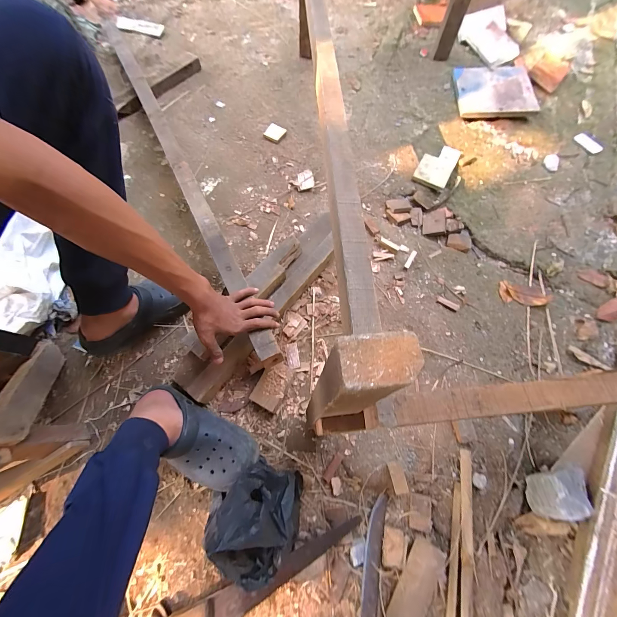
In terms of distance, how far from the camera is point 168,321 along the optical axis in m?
0.660

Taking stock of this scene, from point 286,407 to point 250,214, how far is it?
0.531 metres

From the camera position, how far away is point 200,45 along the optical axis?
1.108 m

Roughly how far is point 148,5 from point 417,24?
3.680 feet

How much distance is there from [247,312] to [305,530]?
437 millimetres

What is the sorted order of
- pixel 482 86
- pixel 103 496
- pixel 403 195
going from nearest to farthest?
pixel 103 496
pixel 403 195
pixel 482 86

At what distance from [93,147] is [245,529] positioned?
1.930 ft

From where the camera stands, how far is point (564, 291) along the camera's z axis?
76.8cm

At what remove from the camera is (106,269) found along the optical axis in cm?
49.0

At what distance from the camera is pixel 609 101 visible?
1057mm

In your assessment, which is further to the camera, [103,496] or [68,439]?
[68,439]

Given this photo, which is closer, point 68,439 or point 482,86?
point 68,439

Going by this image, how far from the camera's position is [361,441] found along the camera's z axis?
0.606m

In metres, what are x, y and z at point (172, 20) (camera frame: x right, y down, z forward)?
(-0.544, -1.155, 1.156)

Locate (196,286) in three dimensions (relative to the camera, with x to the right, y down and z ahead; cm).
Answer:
(-17.2, -3.4, 44.3)

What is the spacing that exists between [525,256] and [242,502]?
0.906 metres

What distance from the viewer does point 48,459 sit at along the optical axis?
1.813ft

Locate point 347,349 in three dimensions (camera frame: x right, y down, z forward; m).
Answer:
(0.027, 0.028, 0.197)

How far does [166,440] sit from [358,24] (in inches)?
66.72

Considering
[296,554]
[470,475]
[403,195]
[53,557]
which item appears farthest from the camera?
[403,195]

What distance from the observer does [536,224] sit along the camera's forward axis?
0.847 metres

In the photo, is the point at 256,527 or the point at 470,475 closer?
the point at 256,527

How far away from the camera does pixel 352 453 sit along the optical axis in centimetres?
59.7
